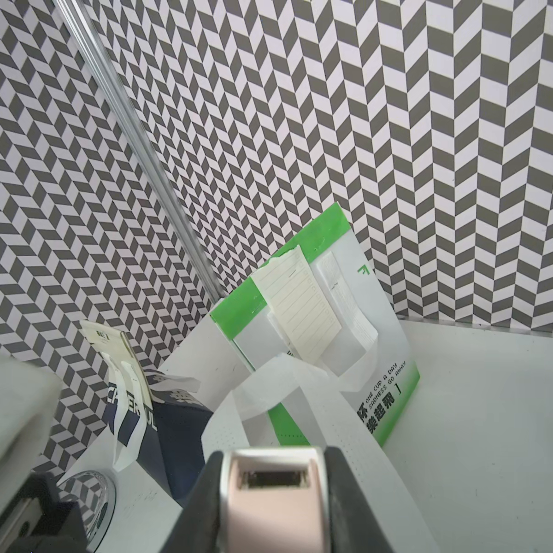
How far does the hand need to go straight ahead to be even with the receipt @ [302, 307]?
Something like 23.4 centimeters.
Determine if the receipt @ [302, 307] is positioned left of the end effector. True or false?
false
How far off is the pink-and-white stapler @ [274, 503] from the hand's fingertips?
Around 3.3 centimeters, I'd say.
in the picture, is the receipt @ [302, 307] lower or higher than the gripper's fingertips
In the picture, the receipt @ [302, 307] appears higher than the gripper's fingertips.
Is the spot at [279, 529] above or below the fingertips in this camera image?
The spot at [279, 529] appears below the fingertips in the camera image.
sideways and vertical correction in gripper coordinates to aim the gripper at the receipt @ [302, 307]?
It's 4.6 centimeters to the right and 8.1 centimeters down.
